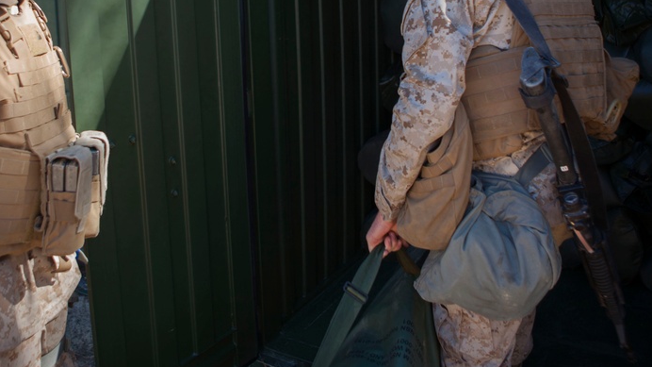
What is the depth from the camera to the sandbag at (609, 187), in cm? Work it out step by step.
Edge pixels: (599, 167), (619, 206)
True span across the line of sight ~ 21.4 cm
Span in pixels = sqrt((619 - 599)**2 + (206 - 167)**2) = 44 px
Focal length ~ 750 px
Depth = focal length * true span / span in pixels = 750 * 21.4 / 44 = 364.8 cm
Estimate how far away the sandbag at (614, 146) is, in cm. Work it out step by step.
Edge pixels: (593, 153), (634, 142)
True span across the line of sight ~ 21.0 cm
Span in pixels = sqrt((634 - 593)**2 + (153 - 142)**2) = 42 px
Depth = focal length * true span / span in pixels = 750 * 21.0 / 42 = 375.0 cm
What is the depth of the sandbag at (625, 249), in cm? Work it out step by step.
Edge pixels: (612, 208), (636, 277)
True span across the line of sight ~ 35.5 cm
Span in pixels = sqrt((636 - 612)**2 + (277 - 208)**2) = 73 px
Depth = focal length * true span / span in pixels = 750 * 35.5 / 73 = 364.7 cm
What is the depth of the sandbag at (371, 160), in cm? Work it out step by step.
Edge pixels: (386, 129), (371, 185)
True span across the line of sight ~ 30.6 cm
Span in pixels = sqrt((386 - 371)**2 + (185 - 129)**2) = 58 px
Depth = focal length * true span / span in pixels = 750 * 30.6 / 58 = 395.7 cm
